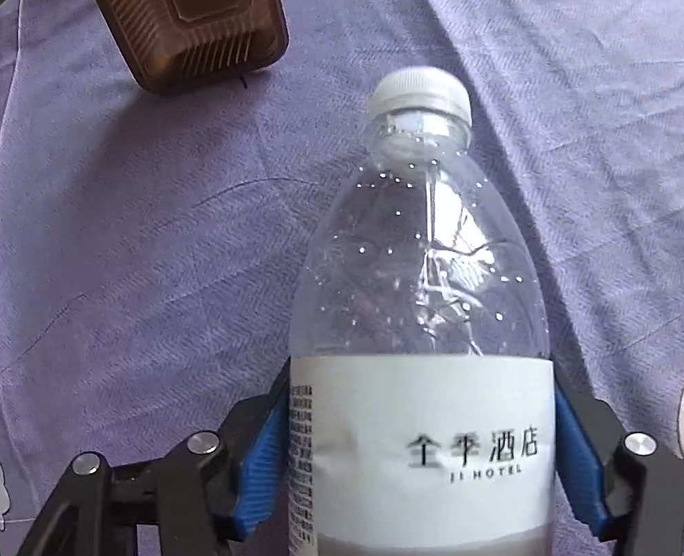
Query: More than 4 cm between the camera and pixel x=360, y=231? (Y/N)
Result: Y
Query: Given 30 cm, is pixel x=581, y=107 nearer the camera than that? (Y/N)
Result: Y
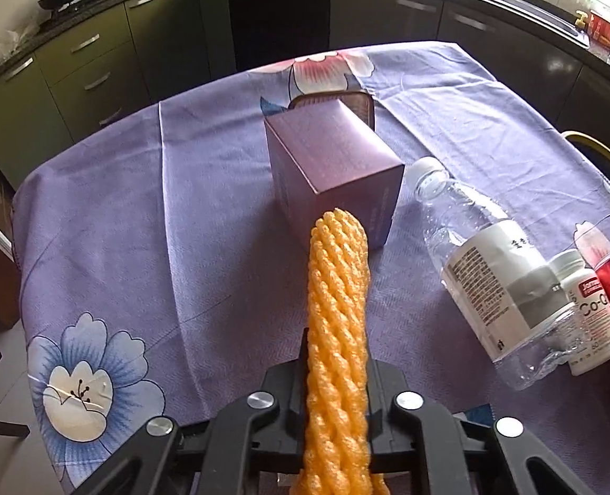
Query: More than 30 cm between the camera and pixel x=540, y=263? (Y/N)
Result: N
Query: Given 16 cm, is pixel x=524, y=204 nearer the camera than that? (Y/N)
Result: N
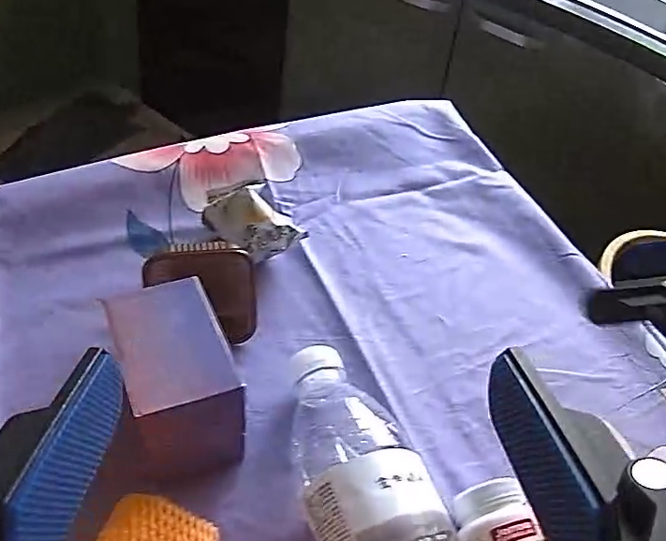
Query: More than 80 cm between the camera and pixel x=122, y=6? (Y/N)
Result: Y
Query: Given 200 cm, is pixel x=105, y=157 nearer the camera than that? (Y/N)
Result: Y
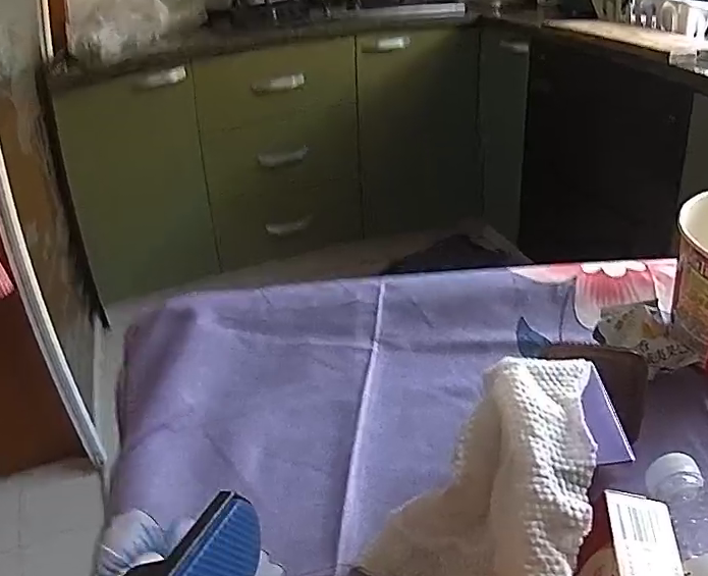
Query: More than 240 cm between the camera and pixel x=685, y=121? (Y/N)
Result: N
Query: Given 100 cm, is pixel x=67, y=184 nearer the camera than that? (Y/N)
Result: N
